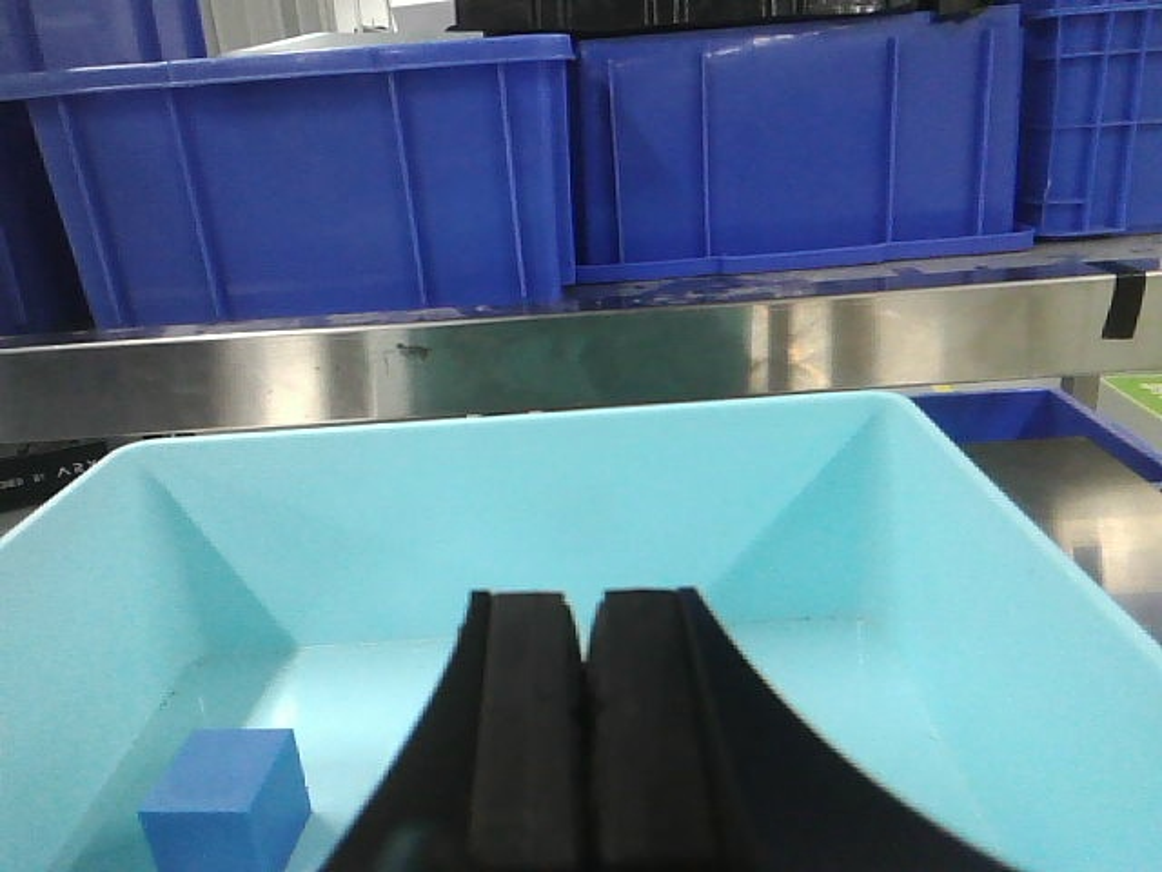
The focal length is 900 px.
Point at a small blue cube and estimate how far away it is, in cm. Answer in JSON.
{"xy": [226, 800], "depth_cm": 25.8}
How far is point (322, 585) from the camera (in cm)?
37.9
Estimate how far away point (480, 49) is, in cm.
54.1
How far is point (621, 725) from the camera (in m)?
0.083
